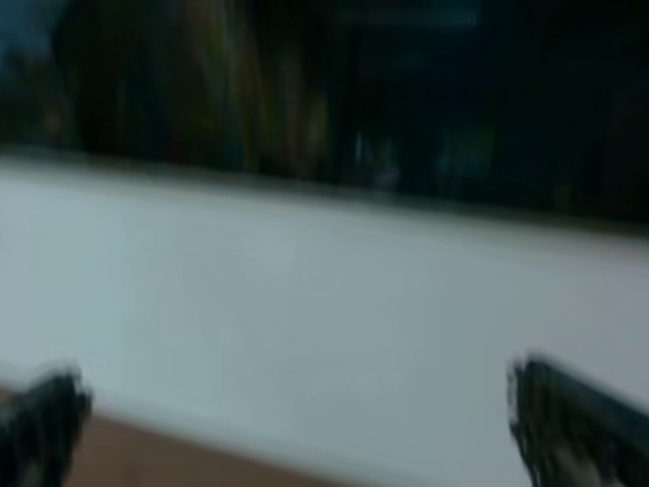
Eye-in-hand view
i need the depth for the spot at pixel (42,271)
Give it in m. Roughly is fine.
~0.61 m
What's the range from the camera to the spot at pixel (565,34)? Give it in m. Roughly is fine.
~0.51 m
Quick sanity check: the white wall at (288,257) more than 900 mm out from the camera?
nope
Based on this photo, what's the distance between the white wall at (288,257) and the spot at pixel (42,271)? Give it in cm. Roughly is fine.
~38 cm
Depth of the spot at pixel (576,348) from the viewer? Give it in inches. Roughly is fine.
~19 in
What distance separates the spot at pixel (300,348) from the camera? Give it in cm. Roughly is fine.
~55 cm
